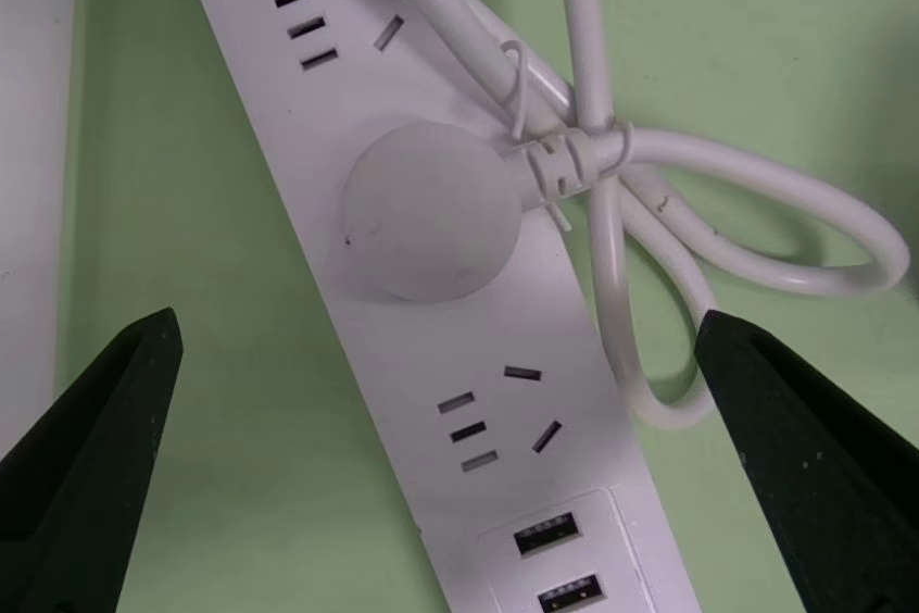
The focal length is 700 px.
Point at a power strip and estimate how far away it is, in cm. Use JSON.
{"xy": [448, 312], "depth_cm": 14.1}
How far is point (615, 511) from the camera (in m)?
0.144
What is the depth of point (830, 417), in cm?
9.2
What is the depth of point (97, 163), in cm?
16.9
